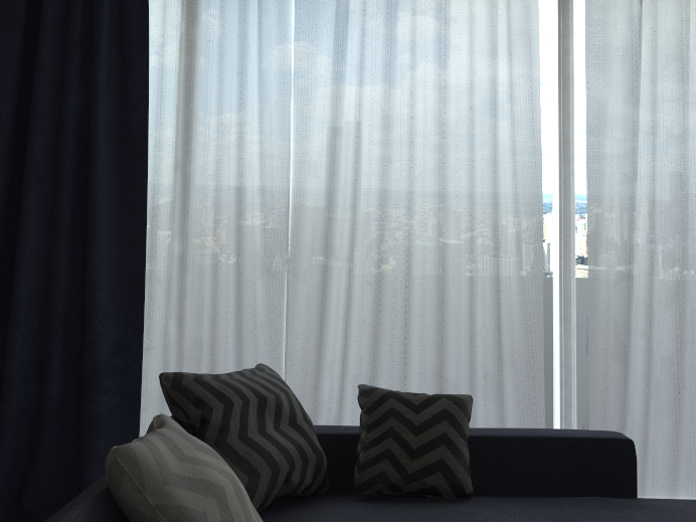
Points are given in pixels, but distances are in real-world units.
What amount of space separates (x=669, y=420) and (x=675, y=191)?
0.97 m

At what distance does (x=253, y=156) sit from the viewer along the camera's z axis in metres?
3.90

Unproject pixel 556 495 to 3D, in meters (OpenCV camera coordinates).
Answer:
(0.74, 0.82, 3.18)

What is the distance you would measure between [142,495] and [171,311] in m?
2.13

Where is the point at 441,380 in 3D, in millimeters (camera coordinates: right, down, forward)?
(395, 504, 3806)

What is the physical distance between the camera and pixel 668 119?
385cm

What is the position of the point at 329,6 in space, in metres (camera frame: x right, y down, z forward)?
(-0.08, -1.14, 3.92)

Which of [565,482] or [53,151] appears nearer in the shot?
[565,482]

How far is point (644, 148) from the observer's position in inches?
152

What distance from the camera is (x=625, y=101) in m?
3.81

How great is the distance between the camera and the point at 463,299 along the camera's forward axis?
3872 millimetres

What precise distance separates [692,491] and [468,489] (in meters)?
1.36

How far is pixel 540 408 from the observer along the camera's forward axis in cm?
384

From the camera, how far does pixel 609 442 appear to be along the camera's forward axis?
3.19 metres

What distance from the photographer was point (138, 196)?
380cm

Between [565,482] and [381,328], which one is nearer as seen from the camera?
[565,482]

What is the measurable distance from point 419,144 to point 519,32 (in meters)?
0.68

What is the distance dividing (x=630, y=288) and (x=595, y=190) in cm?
44

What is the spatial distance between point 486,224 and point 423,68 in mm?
753

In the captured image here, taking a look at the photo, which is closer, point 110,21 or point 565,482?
point 565,482

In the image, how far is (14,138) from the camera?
3828 millimetres
